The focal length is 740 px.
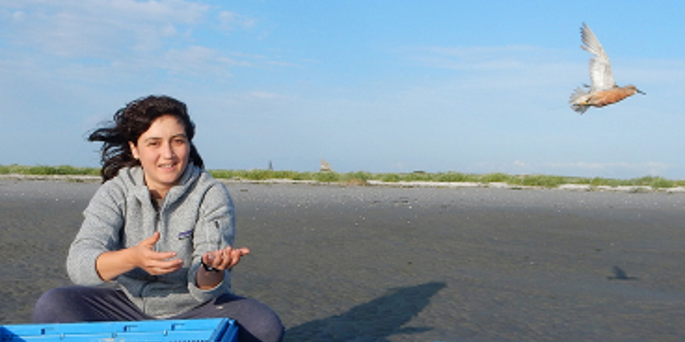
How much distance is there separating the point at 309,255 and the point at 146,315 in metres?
6.48

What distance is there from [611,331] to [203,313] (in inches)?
148

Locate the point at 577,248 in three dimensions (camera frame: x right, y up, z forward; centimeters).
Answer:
(390, -128, 1211)

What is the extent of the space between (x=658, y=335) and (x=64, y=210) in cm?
1416

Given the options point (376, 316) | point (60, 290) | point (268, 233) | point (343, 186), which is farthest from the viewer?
point (343, 186)

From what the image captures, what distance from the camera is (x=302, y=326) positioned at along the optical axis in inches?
246

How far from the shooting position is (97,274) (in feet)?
11.9

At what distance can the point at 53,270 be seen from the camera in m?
9.09

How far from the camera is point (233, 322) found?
347cm

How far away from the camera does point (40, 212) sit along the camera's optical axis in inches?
647

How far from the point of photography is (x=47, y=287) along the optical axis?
7948 mm

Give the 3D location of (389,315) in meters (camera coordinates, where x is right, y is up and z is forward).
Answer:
(0.43, -1.30, 6.75)

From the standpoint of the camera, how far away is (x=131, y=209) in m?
4.07

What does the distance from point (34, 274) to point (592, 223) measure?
1202cm

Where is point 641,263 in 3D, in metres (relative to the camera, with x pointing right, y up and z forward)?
(4.29, -1.32, 10.47)

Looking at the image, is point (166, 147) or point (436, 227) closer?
point (166, 147)

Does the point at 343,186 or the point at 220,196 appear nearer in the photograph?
the point at 220,196

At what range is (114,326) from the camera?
3.44m

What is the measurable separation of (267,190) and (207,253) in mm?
24608

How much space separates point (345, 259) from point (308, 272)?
1254 millimetres

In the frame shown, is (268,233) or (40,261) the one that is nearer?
(40,261)

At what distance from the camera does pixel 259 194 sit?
996 inches

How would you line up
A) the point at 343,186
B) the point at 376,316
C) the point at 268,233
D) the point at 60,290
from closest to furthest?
the point at 60,290
the point at 376,316
the point at 268,233
the point at 343,186
